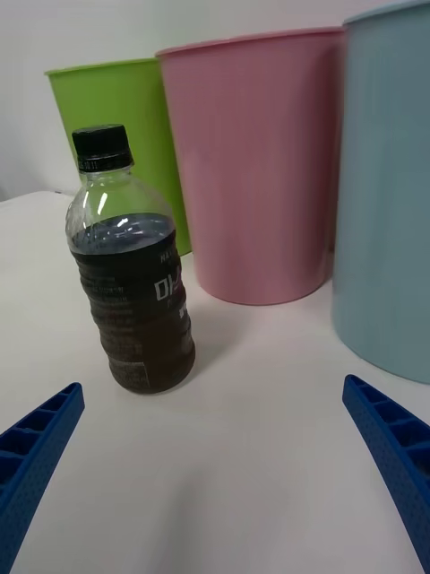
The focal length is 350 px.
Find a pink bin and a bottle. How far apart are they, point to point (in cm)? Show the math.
Pink bin: at (255, 144), depth ≈ 26.7 cm
Bottle: at (123, 244), depth ≈ 20.0 cm
Offset across the image ≈ 11.9 cm
Depth offset = 26.7 − 20.0 = 6.7 cm
Straight-line distance = √(offset across the image² + depth offset²) = √(11.9² + 6.7²) = 13.7 cm
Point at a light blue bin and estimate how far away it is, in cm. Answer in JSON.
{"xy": [381, 283], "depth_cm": 23.5}
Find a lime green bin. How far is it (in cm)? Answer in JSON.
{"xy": [138, 96], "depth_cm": 35.1}
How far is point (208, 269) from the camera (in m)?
0.359
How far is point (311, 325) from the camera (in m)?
0.317
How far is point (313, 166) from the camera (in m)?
0.283
